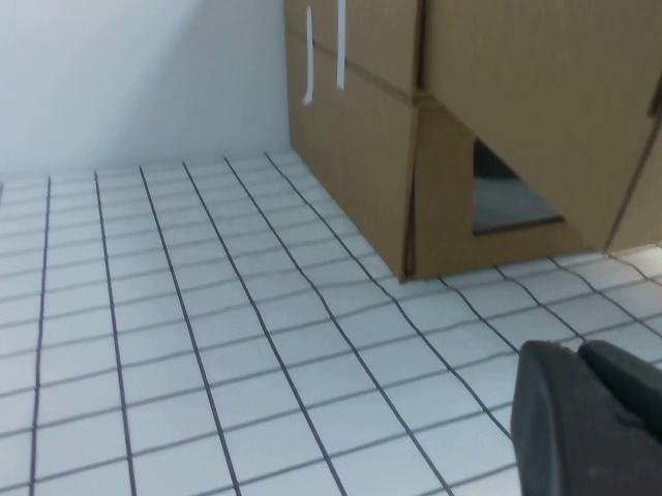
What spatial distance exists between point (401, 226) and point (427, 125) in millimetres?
78

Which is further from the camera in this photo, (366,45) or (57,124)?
(57,124)

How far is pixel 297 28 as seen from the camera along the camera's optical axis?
2.096 feet

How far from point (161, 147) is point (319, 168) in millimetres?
198

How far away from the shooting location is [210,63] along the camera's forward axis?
69.0 centimetres

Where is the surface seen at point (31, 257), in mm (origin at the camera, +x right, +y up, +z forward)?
(-256, -4, 539)

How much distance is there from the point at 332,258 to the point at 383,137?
0.112 metres

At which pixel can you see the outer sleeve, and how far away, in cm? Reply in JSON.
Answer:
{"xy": [357, 155], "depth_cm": 52.7}

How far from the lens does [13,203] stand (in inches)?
25.46

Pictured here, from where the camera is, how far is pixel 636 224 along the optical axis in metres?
0.259

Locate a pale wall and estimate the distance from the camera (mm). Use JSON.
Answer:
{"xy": [136, 72], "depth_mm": 673}

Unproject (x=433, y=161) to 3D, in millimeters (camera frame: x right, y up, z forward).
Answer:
(69, 63, 430)

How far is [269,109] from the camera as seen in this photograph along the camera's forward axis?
0.735m

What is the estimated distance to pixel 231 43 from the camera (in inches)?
26.96

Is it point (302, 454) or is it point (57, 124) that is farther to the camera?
point (57, 124)

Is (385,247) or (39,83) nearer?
(385,247)

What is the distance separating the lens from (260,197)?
0.641 metres

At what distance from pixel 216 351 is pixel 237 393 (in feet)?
0.150

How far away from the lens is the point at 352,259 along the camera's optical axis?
515 millimetres
